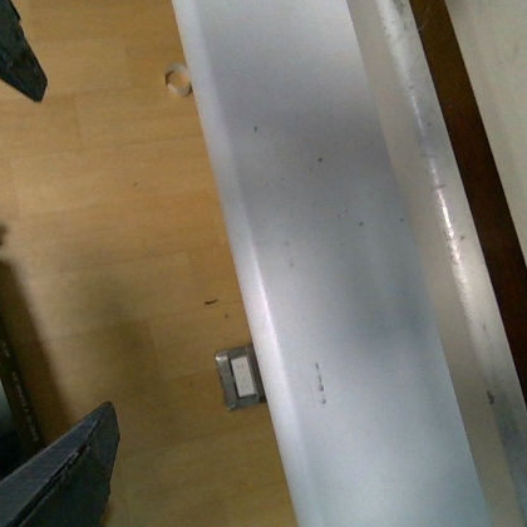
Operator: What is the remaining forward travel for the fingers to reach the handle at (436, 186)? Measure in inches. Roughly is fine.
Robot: 1
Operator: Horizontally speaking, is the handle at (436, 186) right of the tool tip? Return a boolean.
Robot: true
